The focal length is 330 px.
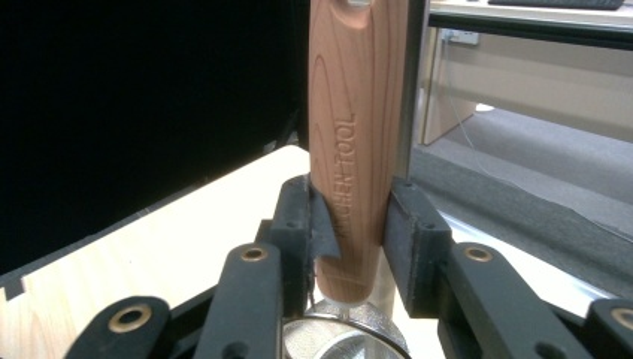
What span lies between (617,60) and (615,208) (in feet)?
2.33

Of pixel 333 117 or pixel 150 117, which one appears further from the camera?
pixel 150 117

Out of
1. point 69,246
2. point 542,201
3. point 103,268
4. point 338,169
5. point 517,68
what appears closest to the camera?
point 338,169

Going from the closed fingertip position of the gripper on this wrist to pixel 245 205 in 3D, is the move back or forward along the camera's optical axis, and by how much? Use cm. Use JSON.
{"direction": "forward", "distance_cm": 46.6}

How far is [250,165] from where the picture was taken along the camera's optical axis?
26.81 inches

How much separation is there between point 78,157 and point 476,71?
1.67 meters

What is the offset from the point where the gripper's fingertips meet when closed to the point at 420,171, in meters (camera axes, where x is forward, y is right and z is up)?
(1.741, 0.587, 0.051)

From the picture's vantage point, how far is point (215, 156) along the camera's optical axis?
28.91 inches

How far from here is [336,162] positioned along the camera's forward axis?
3.42 inches

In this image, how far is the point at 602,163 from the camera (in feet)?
5.86

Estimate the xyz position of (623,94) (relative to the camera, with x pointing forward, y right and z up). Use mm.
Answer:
(1267, 1205, 330)

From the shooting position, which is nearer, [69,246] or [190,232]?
[190,232]

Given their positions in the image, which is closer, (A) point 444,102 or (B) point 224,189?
(B) point 224,189

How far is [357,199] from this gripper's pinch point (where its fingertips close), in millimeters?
24

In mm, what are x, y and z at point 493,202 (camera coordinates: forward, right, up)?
(1615, 887, -117)

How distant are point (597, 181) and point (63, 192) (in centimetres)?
220.6

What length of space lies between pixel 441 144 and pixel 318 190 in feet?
6.95

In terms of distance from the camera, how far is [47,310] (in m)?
0.44

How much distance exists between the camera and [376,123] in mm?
83

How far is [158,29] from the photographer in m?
0.55

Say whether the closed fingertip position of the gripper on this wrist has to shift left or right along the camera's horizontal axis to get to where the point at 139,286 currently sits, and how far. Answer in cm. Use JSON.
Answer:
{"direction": "left", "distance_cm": 26.0}

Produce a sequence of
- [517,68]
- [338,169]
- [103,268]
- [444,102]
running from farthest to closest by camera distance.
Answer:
[444,102], [517,68], [103,268], [338,169]

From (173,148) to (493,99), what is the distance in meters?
1.55

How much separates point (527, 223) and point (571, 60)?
0.71 meters

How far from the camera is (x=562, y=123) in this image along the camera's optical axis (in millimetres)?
1456

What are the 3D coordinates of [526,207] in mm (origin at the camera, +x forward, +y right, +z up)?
(1575, 1027, -137)

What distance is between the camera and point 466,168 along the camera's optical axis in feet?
6.05
